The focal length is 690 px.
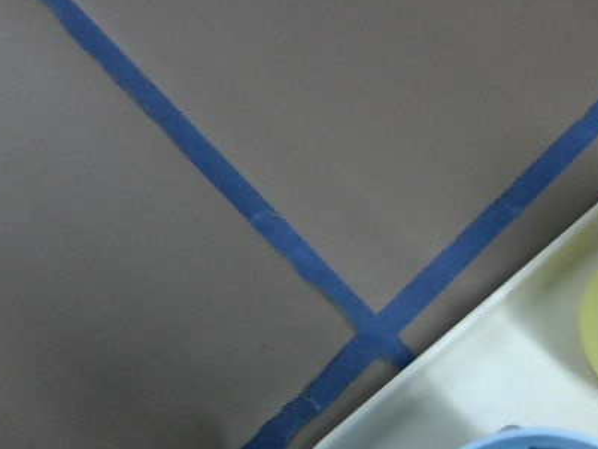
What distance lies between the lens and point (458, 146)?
263 mm

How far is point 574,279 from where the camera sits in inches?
9.61

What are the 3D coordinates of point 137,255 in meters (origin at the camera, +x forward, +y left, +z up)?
(0.239, 0.055, -0.011)

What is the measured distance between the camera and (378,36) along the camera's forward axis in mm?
277

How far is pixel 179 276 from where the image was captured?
238 mm

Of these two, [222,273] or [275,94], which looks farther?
[275,94]

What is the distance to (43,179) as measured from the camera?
0.806ft

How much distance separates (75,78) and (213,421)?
134 mm

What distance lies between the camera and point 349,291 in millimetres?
240

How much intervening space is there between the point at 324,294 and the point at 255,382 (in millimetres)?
38

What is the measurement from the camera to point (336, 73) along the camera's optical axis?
26.9 centimetres

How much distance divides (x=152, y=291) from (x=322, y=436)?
7.4cm

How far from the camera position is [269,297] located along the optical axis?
0.237m

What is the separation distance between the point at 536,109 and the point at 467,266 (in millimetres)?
74

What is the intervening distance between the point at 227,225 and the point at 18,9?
0.116m

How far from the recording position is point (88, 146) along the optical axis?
0.824ft

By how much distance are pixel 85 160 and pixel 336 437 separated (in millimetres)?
129

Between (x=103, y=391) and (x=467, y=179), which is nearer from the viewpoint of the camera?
(x=103, y=391)

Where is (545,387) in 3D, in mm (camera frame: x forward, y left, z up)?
(230, -84, -55)

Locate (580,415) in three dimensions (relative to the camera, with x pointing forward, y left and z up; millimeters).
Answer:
(227, -95, -64)

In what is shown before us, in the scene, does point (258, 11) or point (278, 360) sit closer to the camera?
point (278, 360)
